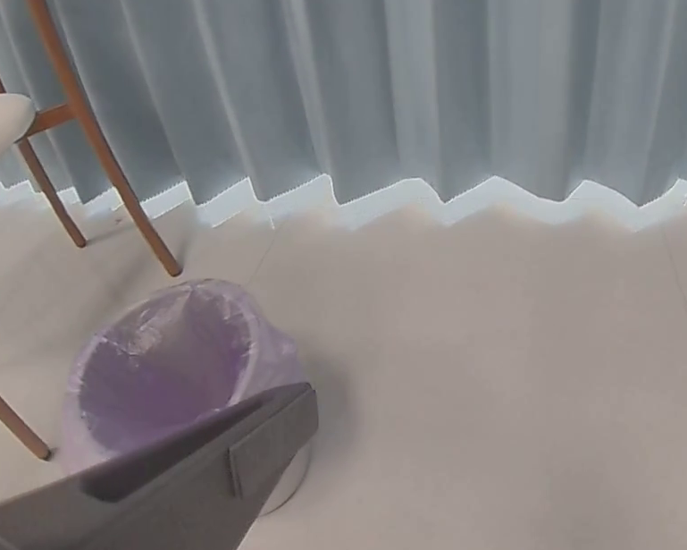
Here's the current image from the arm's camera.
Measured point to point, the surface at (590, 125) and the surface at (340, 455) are 69.8 cm apart.
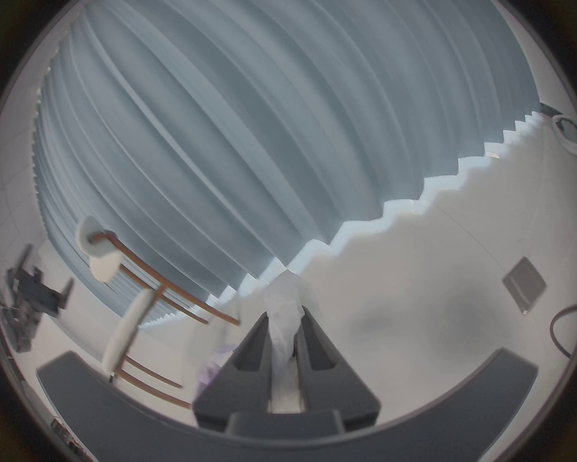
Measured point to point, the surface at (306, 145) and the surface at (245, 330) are 80.5 cm apart.
